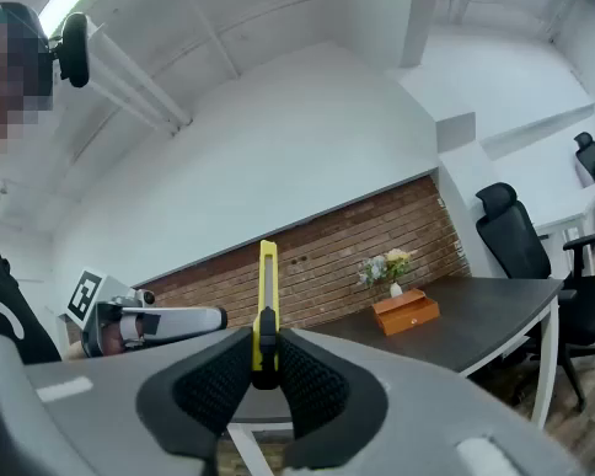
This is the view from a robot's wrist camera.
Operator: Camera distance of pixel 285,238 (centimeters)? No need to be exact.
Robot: 127 cm
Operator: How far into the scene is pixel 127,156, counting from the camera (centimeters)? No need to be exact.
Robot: 153 cm
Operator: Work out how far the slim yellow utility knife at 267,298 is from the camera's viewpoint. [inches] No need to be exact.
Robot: 5 in
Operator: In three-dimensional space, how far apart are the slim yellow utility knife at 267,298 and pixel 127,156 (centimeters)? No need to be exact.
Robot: 261 cm
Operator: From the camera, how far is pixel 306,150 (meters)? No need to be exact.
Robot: 1.20 m
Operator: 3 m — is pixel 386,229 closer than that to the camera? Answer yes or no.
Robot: yes
